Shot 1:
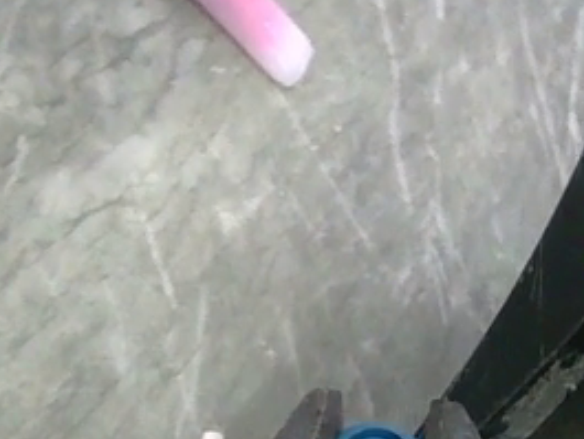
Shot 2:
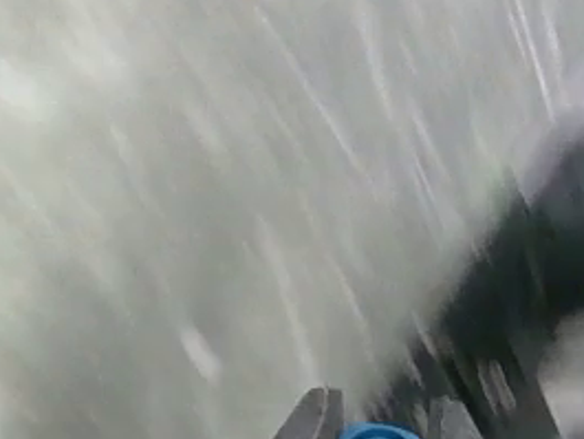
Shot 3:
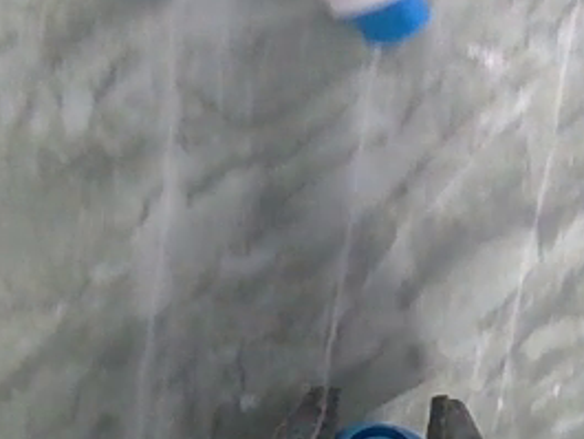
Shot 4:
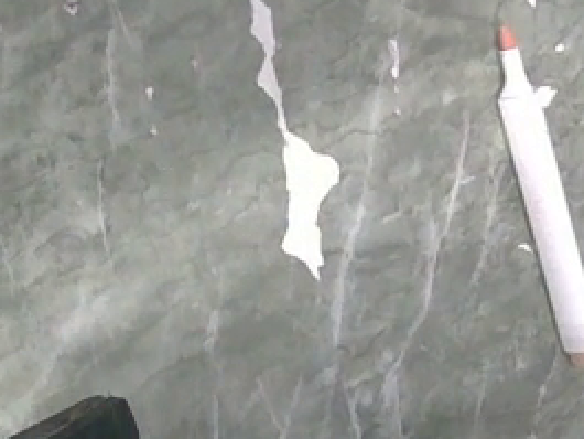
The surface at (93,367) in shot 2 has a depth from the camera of 30.8 centimeters.
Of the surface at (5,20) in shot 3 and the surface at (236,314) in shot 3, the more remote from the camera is the surface at (236,314) in shot 3.
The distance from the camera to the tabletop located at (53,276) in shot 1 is 31.1 centimeters.
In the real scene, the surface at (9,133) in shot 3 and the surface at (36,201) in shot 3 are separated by 0.9 centimeters, point to point.
